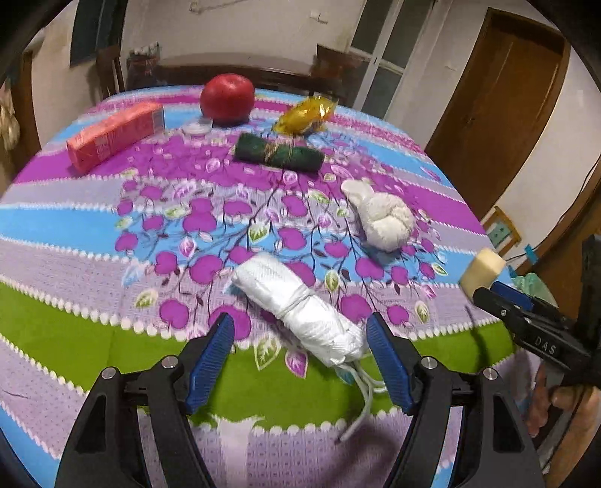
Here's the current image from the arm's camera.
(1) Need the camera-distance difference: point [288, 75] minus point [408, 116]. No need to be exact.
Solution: -109 cm
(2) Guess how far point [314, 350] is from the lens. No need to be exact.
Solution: 11 cm
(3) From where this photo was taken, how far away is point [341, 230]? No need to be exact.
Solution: 19 cm
